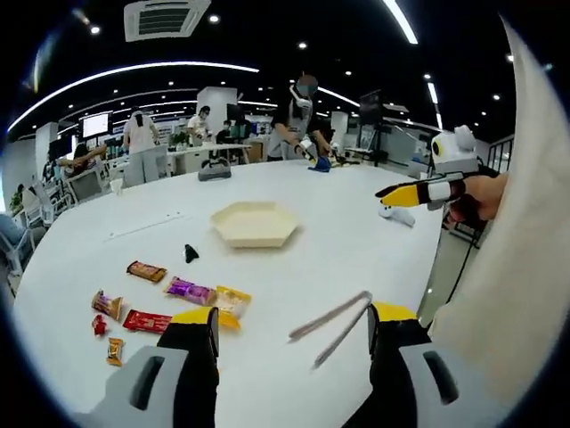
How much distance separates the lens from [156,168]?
1913 millimetres

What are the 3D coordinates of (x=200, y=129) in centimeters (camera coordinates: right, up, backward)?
(-189.6, 190.2, -336.3)

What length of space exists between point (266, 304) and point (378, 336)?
0.670 ft

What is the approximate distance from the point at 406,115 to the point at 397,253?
612.4 centimetres

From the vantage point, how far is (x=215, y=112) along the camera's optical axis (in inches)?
180.94

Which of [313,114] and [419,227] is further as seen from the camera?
[313,114]

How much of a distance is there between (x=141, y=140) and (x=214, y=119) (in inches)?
147.51

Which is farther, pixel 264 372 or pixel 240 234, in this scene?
pixel 240 234

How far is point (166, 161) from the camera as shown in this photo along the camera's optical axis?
7.113 feet

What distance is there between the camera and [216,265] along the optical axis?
0.315 metres

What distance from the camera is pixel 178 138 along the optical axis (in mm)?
2489

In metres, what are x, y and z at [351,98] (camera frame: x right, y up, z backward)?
(1.821, 3.606, -4.593)

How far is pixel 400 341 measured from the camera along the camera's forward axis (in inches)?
2.41

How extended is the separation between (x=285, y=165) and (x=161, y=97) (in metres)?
5.954

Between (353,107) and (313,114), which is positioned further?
(353,107)

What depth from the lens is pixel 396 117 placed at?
4.559 metres

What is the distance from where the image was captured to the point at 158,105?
4222mm
